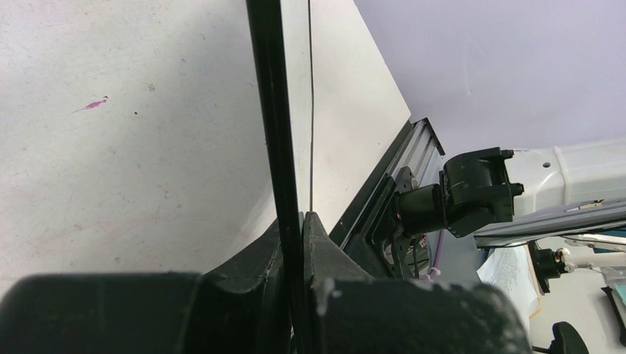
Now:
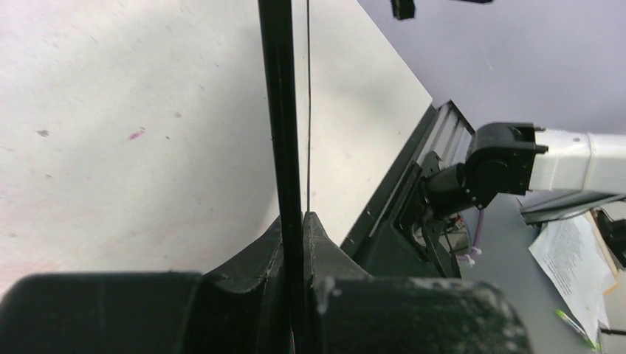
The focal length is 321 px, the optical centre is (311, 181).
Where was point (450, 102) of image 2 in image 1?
[426, 119]
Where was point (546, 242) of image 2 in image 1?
[492, 266]
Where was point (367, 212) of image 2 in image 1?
[340, 223]
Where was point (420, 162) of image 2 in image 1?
[394, 176]
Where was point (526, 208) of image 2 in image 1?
[479, 232]
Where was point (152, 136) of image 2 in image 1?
[117, 109]
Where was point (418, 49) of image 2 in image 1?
[405, 61]
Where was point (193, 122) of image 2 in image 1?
[168, 99]
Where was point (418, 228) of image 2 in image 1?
[388, 245]
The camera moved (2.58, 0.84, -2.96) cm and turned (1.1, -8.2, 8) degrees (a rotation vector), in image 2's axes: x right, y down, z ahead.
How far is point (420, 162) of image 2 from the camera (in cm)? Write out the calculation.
In image 1: (394, 176)
Lens distortion: small
Without the rotation = (394, 176) rotated by (-1.1, 8.2, -8) degrees = (444, 167)
Parallax in x = 444 - 420 = 24 px
Pixels from centre = 444 - 311 = 133 px
Depth = (focal length * move right - pixels from centre * move ahead) / parallax = (321 * 2.58 - 133 * (-2.96)) / 24 = (828.18 - (-393.68)) / 24 = 1221.86 / 24 = 50.9 cm
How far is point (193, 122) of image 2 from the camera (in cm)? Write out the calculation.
In image 1: (168, 99)
Lens distortion: small
Without the rotation = (168, 99) rotated by (-1.1, 8.2, -8) degrees = (212, 126)
Parallax in x = 212 - 193 = 19 px
Pixels from centre = 212 - 311 = -99 px
Depth = (focal length * move right - pixels from centre * move ahead) / parallax = (321 * 2.58 - (-99) * (-2.96)) / 19 = (828.18 - 293.04) / 19 = 535.14 / 19 = 28.2 cm
